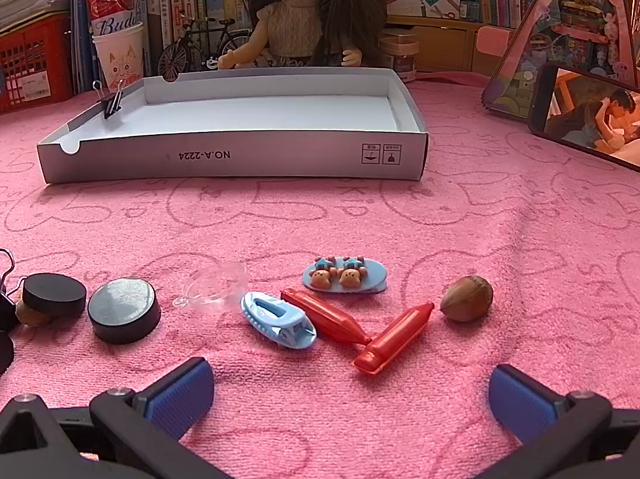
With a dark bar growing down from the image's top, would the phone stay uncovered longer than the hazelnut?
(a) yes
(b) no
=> b
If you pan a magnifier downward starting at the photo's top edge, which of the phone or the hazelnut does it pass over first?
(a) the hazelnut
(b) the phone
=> b
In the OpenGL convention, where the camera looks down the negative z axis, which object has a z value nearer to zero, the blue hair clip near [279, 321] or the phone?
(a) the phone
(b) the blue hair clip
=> b
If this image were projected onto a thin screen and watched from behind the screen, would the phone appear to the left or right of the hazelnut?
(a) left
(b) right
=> a
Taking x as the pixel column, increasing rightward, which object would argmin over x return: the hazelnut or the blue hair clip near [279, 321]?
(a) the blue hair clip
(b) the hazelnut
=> a
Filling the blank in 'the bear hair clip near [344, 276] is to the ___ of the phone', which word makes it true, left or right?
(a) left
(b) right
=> a
